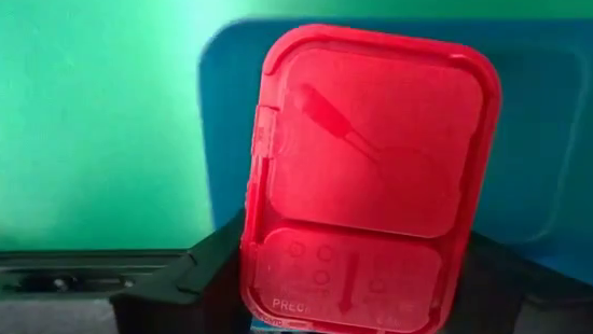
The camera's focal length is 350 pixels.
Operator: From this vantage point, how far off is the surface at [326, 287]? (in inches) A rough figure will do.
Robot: About 3 inches from the camera.
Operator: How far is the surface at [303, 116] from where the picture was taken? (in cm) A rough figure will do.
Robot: Around 7 centimetres.
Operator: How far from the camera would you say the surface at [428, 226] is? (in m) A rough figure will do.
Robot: 0.07 metres from the camera.
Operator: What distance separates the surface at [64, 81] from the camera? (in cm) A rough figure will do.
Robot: 19 centimetres, roughly.
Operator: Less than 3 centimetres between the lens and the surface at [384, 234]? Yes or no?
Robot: no
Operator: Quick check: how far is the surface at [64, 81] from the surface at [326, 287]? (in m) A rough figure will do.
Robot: My estimate is 0.19 metres.
